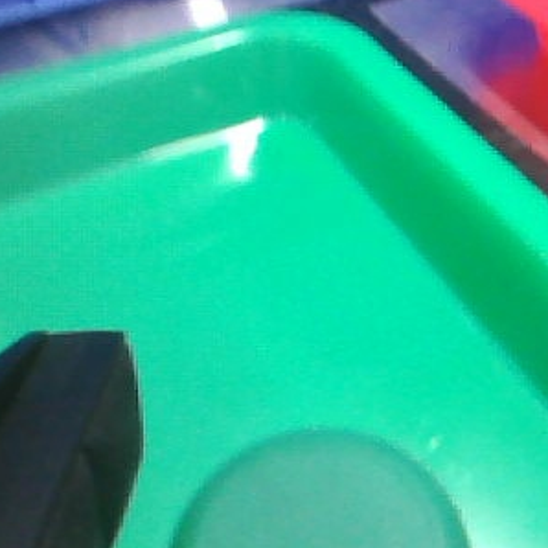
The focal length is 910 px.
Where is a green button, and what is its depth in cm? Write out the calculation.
Position in the image: (322, 537)
Edges: (177, 535), (464, 535)
Size in the image = 464 − 177 = 287 px
Physical size ≈ 3.6 cm
Depth = focal length × physical size ÷ size in the image = 910 × 3.6 ÷ 287 = 11.4 cm
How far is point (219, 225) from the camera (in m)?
0.27
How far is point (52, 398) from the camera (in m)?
0.10
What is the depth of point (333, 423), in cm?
21.4
